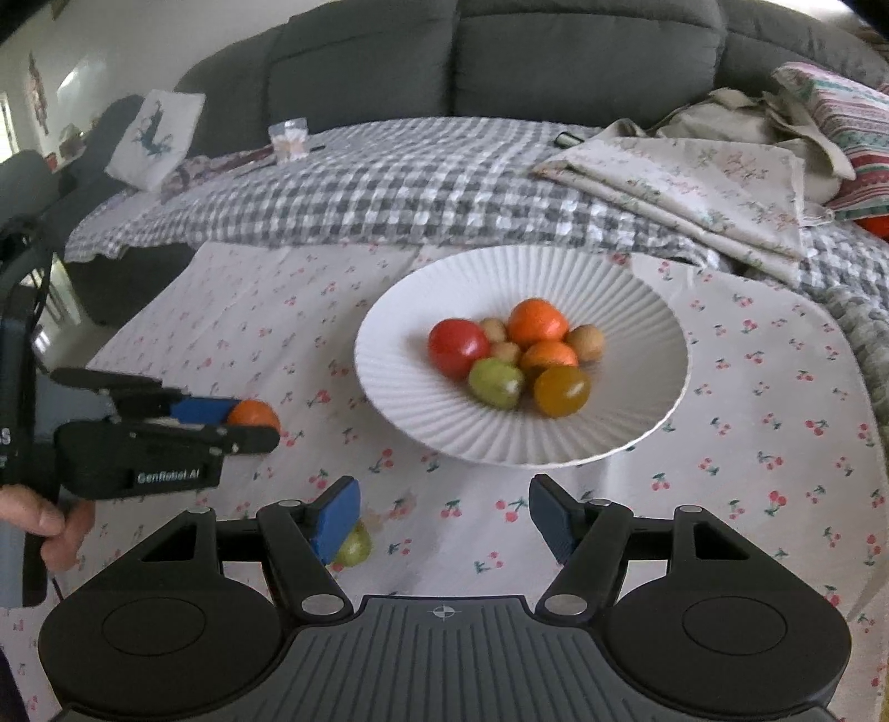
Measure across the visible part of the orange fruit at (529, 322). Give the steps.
Physical size ≈ 3.8 cm
Endpoints: (507, 328), (563, 315)
Size in pixels = sqrt((563 - 507)^2 + (328 - 315)^2) = 57 px
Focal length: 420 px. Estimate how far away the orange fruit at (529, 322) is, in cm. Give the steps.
Distance = focal length * physical size / size in pixels = 420 * 3.8 / 57 = 28.0 cm
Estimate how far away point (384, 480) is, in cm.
23.8
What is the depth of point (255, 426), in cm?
23.5
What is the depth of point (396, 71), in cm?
78.1
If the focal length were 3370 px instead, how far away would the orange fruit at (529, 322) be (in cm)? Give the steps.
Distance = focal length * physical size / size in pixels = 3370 * 3.8 / 57 = 224.7 cm
